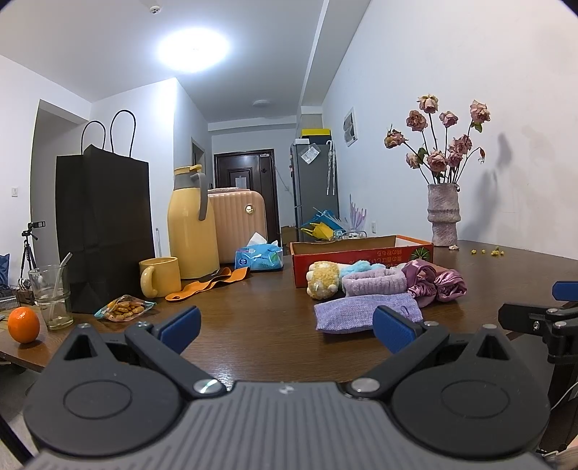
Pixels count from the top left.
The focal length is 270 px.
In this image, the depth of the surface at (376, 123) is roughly 192 cm.
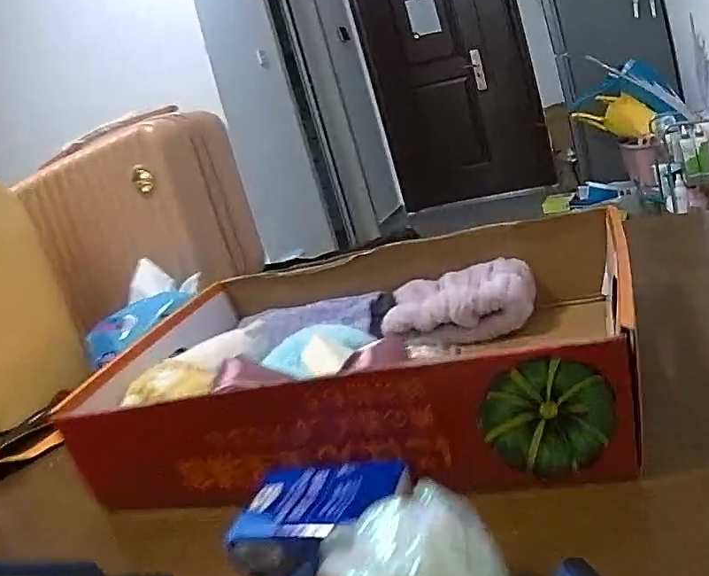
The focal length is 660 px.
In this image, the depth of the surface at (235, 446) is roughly 32 cm.
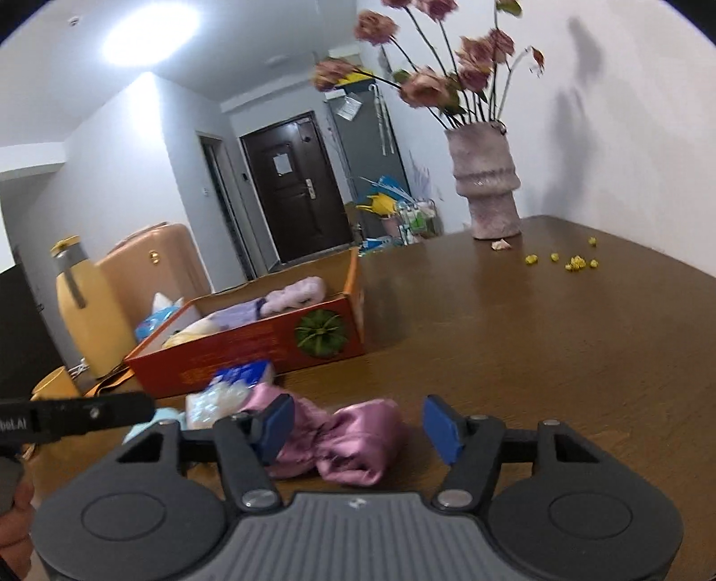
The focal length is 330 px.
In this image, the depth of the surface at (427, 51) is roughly 106 cm.
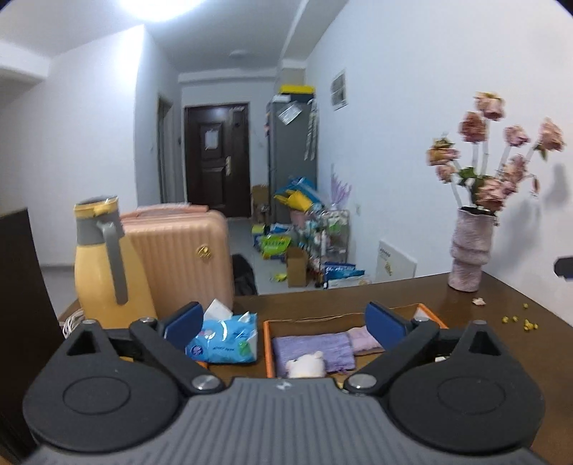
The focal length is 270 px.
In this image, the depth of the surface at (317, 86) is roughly 273 cm.
